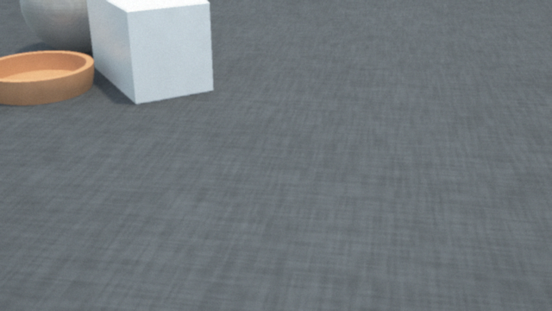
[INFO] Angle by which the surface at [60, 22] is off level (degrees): 77°
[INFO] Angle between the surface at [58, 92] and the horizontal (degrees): 77°
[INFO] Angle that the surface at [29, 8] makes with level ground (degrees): 90°
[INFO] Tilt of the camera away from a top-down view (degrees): 66°
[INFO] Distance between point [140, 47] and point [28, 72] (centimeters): 9.4 cm
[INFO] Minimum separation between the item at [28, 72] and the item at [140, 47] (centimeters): 0.7 cm
